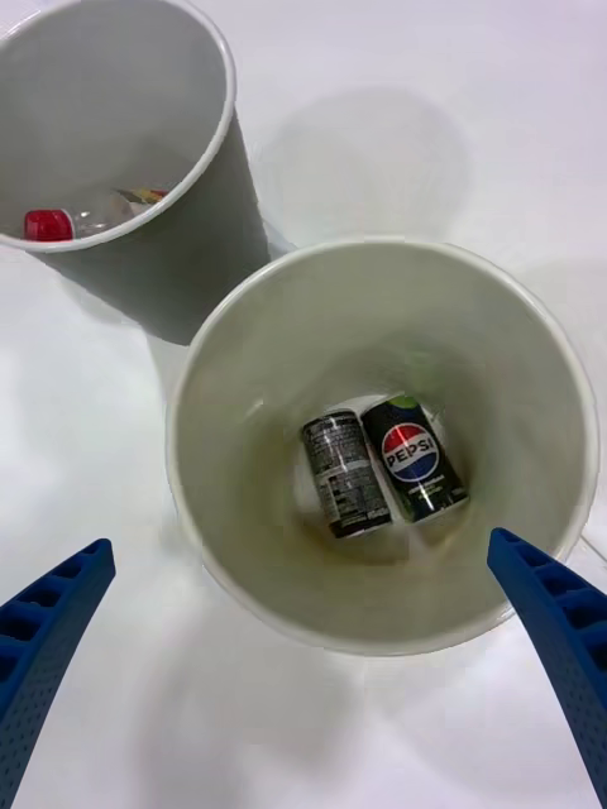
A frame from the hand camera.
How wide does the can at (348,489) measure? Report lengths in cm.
4.7 cm.
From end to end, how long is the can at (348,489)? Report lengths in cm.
9.8 cm.
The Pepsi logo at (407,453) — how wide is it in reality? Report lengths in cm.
4.4 cm.
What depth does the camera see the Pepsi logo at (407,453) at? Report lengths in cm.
39.9 cm.
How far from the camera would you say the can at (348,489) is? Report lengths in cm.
38.8 cm.
